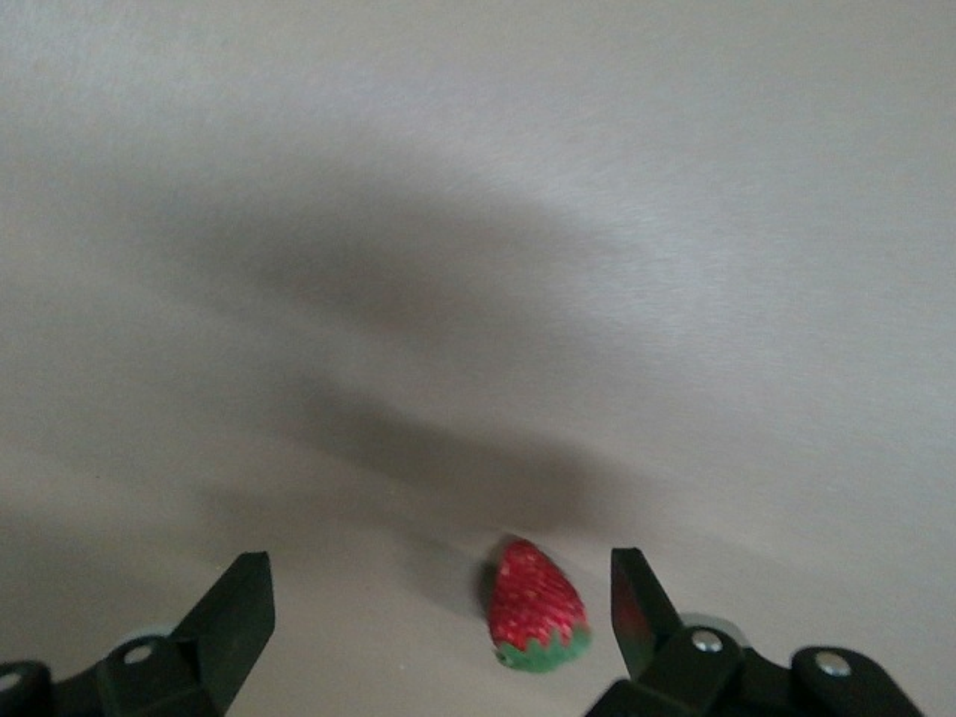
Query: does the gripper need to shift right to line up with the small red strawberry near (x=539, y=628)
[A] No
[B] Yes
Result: B
